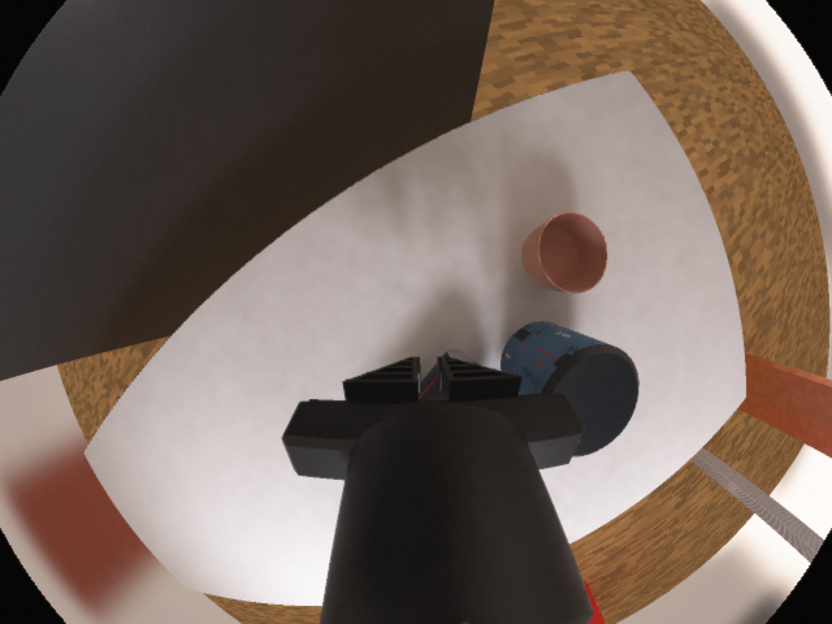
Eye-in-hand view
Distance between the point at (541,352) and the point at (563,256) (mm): 111 millimeters
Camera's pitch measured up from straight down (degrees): 7 deg
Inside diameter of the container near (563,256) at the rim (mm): 60 millimeters
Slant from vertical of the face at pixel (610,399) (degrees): 90 deg
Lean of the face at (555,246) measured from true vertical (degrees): 90 deg
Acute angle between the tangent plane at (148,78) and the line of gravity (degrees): 0 deg
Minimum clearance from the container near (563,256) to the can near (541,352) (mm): 27 millimeters
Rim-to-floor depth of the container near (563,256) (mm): 46 millimeters
